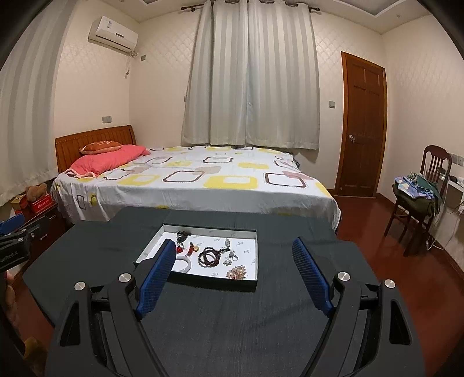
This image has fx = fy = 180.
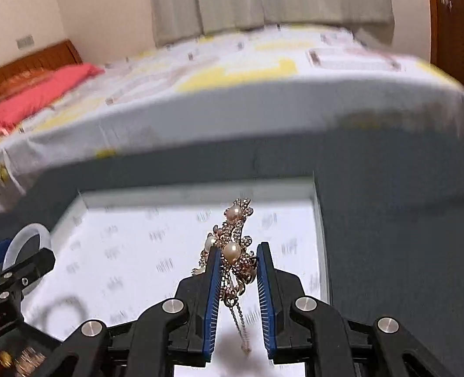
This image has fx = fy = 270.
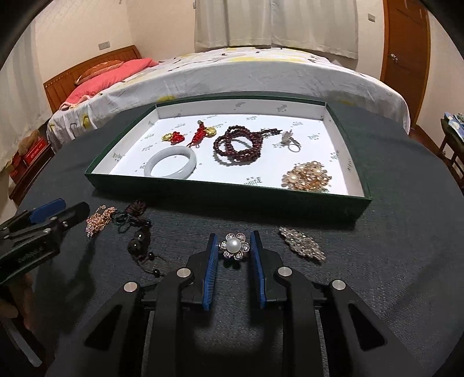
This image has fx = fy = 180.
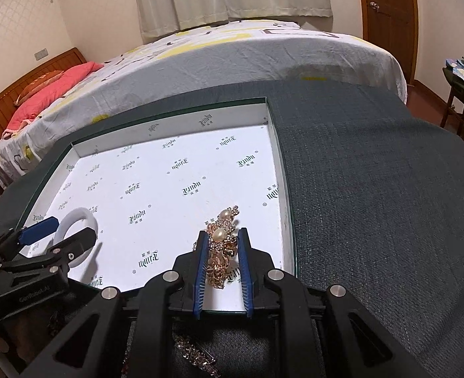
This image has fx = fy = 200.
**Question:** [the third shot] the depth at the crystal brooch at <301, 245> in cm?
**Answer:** Depth: 12.7 centimetres.

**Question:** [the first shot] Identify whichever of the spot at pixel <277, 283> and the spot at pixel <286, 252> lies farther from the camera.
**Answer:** The spot at pixel <286, 252>, I'd say.

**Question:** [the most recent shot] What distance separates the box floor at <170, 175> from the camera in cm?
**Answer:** The camera is 20.7 centimetres from the box floor at <170, 175>.

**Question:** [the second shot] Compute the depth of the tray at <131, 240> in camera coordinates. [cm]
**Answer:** 30.2 centimetres from the camera.

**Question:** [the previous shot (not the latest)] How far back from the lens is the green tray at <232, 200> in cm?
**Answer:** 14.8 centimetres, roughly.

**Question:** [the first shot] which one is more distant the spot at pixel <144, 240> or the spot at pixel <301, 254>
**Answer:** That's the spot at pixel <144, 240>.

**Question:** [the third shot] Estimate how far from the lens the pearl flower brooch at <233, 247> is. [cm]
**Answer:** I'd estimate 12.1 centimetres.

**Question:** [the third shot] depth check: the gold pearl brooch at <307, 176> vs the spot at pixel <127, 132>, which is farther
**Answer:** The spot at pixel <127, 132> is further away.

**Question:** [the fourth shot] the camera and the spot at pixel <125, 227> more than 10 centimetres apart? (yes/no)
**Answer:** Yes.

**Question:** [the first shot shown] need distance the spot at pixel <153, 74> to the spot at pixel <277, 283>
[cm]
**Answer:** I get 267.8 centimetres.

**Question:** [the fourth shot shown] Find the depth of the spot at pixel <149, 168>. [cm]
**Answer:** The spot at pixel <149, 168> sits about 22.2 centimetres away.

